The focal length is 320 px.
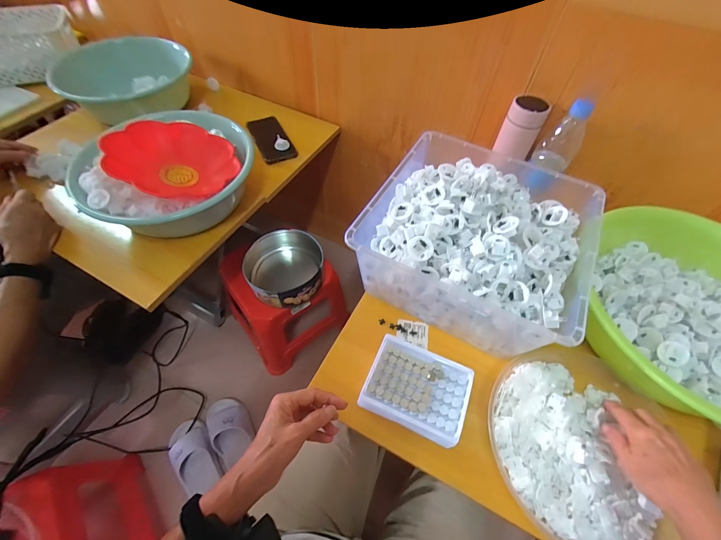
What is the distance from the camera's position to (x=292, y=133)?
788 mm

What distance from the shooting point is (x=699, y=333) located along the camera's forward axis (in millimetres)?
447

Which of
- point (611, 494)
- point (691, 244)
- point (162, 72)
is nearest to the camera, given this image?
point (611, 494)

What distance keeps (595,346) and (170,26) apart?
1.326 metres

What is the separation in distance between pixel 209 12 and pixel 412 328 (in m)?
0.883

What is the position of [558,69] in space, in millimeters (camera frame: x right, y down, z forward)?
(328, -332, 522)

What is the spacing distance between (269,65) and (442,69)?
0.453 metres

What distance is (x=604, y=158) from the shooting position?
579mm

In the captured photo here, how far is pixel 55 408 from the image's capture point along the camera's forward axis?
2.431 feet

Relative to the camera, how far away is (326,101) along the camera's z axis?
0.803m

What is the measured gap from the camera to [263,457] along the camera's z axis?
0.308m

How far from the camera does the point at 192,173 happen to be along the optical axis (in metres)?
0.615

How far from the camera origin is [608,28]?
1.506ft

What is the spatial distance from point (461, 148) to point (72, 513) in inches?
36.32

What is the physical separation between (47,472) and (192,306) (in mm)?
553

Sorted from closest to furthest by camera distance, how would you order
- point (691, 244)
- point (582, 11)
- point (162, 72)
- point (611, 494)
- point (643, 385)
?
1. point (611, 494)
2. point (643, 385)
3. point (582, 11)
4. point (691, 244)
5. point (162, 72)

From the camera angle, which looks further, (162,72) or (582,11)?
(162,72)

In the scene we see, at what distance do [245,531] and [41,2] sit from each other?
1613 millimetres

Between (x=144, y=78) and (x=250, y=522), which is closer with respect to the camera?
(x=250, y=522)

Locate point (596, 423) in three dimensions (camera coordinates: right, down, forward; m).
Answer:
(0.305, 0.199, 0.409)

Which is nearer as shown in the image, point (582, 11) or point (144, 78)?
point (582, 11)

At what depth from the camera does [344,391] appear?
17.52 inches

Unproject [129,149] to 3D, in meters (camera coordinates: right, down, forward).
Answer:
(-0.422, -0.221, 0.576)
